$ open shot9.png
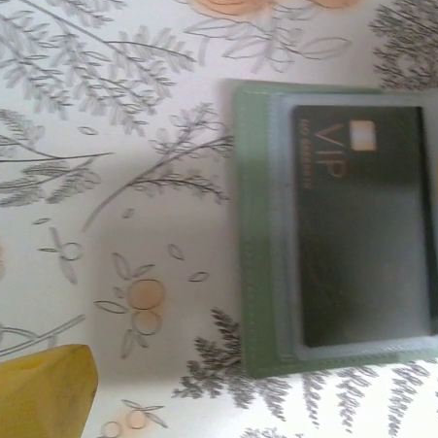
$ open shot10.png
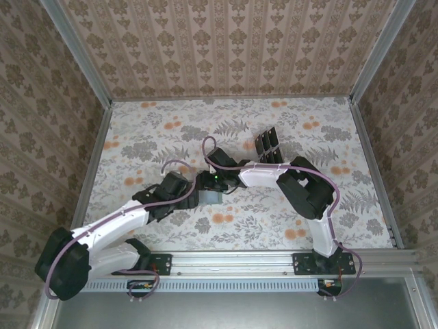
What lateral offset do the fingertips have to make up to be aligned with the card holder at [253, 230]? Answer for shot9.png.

10 mm to the left

